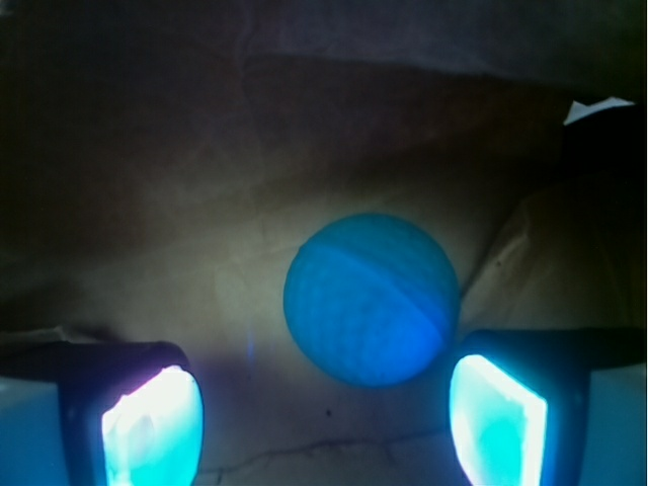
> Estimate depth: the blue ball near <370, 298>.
6.4 cm.
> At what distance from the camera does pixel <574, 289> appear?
The depth is 9.0 cm.
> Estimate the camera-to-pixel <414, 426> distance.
Estimated at 9.4 cm.
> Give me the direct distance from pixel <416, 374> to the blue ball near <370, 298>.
About 2.1 cm apart.
